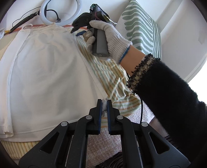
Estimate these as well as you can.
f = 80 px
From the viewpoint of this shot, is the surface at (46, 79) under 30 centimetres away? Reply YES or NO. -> YES
